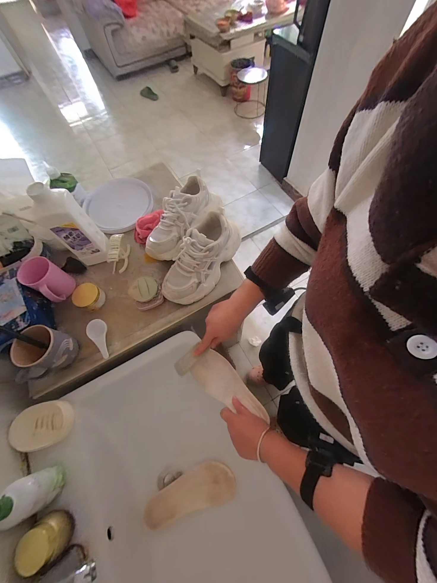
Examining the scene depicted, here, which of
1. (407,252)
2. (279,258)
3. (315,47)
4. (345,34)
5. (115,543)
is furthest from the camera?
(315,47)

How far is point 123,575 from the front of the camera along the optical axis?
42.0cm

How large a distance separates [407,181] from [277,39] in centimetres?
157.7

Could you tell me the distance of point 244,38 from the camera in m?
1.88

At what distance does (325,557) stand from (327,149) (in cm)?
171.6

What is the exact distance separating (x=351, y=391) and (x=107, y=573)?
598 millimetres

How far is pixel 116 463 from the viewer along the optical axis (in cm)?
52.3

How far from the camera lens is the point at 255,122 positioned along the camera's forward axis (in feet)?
6.84

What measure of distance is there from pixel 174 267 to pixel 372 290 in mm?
452

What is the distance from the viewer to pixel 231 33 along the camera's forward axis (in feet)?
5.89

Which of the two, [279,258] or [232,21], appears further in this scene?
[232,21]

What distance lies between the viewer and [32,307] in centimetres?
52.1

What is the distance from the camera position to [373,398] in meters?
0.18

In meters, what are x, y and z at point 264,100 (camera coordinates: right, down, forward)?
(0.434, -1.815, 2.081)

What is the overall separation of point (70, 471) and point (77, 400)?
137 mm

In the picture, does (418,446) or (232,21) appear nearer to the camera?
(418,446)

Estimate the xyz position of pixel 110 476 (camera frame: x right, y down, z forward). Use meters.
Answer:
(-0.250, 0.428, 0.506)

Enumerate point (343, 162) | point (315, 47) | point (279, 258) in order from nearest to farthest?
point (343, 162)
point (279, 258)
point (315, 47)

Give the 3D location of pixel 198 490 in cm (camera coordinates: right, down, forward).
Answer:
(-5.0, 49.2, 54.1)

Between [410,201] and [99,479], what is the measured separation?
71.1 cm

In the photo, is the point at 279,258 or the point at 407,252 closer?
the point at 407,252

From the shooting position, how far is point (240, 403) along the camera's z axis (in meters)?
0.48

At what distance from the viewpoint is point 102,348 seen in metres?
0.53
